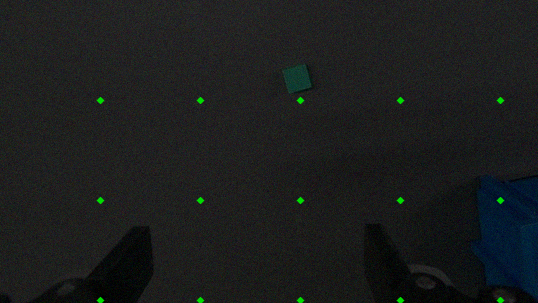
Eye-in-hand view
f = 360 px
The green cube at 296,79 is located 16.0 inches from the end effector's fingertips.
